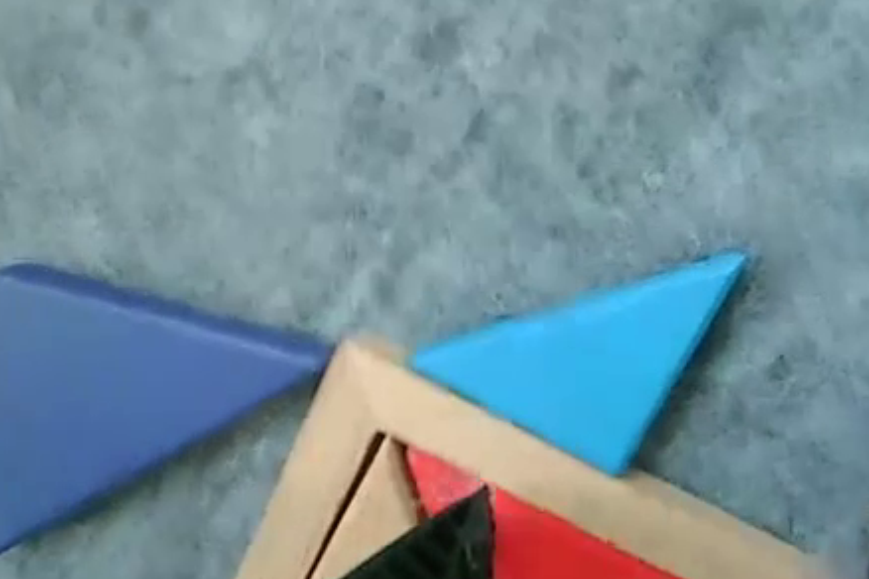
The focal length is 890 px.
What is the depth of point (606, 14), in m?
0.116
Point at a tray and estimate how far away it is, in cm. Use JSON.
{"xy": [336, 457], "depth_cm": 12.7}
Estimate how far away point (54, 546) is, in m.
0.144
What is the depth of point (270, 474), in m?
0.138
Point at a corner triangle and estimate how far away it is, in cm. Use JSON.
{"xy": [98, 397], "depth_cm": 12.6}
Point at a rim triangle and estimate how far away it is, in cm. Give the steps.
Pixel: (584, 357)
Edges: (576, 300), (627, 467)
Size in the image = sqrt((627 - 576)^2 + (467 - 300)^2) = 175 px
Real size: about 2.4 cm
Depth = focal length * real size / size in the image = 890 * 2.4 / 175 = 12.2 cm
